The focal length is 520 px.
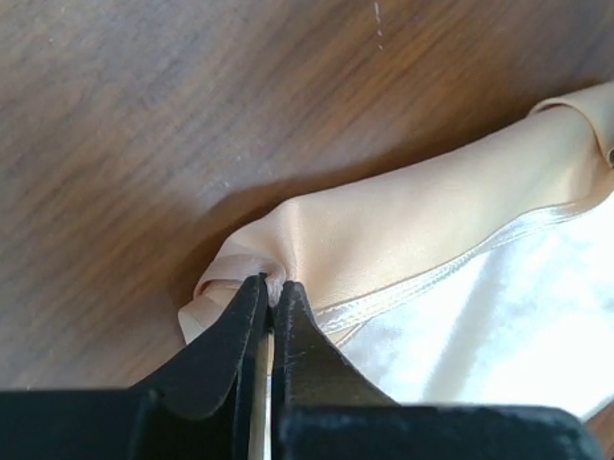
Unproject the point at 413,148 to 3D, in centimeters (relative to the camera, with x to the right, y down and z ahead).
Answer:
(4.5, -3.5, 21.9)

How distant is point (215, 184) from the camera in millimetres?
186

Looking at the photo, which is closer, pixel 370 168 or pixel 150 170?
pixel 150 170

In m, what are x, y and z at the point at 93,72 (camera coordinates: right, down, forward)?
(-0.067, -0.050, 0.160)

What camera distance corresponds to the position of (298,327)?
10.4 cm

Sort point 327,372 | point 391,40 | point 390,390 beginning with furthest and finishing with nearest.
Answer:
point 390,390 → point 391,40 → point 327,372

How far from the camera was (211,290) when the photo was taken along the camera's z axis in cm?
18.3

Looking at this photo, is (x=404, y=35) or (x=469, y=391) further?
(x=469, y=391)

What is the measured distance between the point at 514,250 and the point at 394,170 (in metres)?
0.088

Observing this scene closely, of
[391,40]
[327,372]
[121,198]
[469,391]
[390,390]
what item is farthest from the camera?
[469,391]

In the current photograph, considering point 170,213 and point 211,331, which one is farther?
point 170,213

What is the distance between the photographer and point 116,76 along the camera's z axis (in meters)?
0.163

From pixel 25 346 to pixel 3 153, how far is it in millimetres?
64

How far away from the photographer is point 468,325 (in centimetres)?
25.6

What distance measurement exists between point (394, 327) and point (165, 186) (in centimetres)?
12.0

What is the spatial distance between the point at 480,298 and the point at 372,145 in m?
0.100

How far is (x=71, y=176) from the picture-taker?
0.541 ft

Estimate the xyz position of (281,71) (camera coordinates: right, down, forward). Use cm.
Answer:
(-0.9, -5.8, 18.6)

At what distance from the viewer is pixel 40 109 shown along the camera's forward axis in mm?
156

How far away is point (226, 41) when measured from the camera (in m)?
0.175

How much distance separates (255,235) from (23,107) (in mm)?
85

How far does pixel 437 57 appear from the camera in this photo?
21.4 cm

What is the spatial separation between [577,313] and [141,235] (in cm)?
24.1
